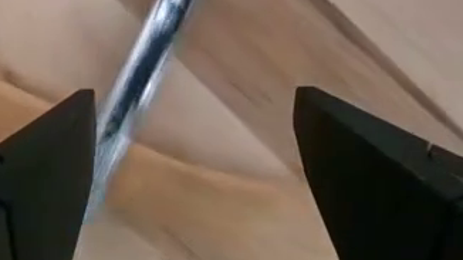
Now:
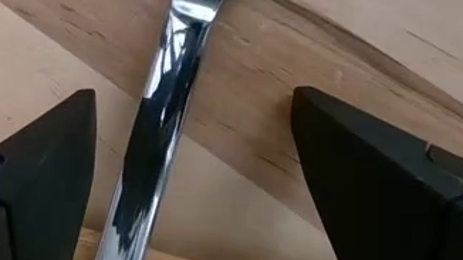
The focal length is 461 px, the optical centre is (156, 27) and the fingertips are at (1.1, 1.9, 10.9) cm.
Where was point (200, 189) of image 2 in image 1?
[178, 100]
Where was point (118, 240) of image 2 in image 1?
[107, 127]
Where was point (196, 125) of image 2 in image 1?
[184, 49]
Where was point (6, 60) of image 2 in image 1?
out of view
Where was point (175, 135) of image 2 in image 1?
[166, 52]
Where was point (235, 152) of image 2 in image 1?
[210, 74]
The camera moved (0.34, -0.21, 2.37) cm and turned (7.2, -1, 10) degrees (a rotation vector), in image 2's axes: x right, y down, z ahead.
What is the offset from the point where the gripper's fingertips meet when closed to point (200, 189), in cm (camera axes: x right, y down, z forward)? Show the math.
Same point in image 1: (178, 100)
Lens distortion: small
With the camera's turn undone = (178, 100) rotated by (-7.2, 1, -10) degrees = (205, 155)
Shift in y = 155 - 189 = -34 px
Pixels from centre = 155 - 27 = 128 px
Depth = (focal length · move down - pixels from centre · move ahead) / shift = (461 · (-0.21) - 128 · 2.37) / (-34) = (-96.81 - 303.36) / (-34) = -400.17 / (-34) = 11.8 cm
Right of the camera = (x - centre x) · depth / focal length = (200 - 156) · 11.8 / 461 = 1.1 cm
Down from the camera = (y - centre y) · depth / focal length = (189 - 27) · 11.8 / 461 = 4.1 cm
From the fingertips = (right, down, depth) - fingertips = (1.1, 4.1, 11.8) - (1.1, 1.9, 10.9) = (0.0, 2.2, 0.9) cm
Between the fingers? no
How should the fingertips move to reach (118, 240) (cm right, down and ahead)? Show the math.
Same point in image 1: (107, 127)
Lens distortion: small
With the camera's turn undone = (107, 127) rotated by (-7.2, 1, -10) degrees = (137, 196)
Shift in y = 196 - 240 = -44 px
Pixels from centre = 196 - 27 = 169 px
Depth = (focal length · move down - pixels from centre · move ahead) / shift = (461 · (-0.21) - 169 · 2.37) / (-44) = (-96.81 - 400.53) / (-44) = -497.34 / (-44) = 11.3 cm
Right of the camera = (x - centre x) · depth / focal length = (118 - 156) · 11.3 / 461 = -0.9 cm
Down from the camera = (y - centre y) · depth / focal length = (240 - 27) · 11.3 / 461 = 5.2 cm
From the fingertips = (right, down, depth) - fingertips = (-0.9, 5.2, 11.3) - (1.1, 1.9, 10.9) = (-2.0, 3.3, 0.4) cm
Between the fingers? no
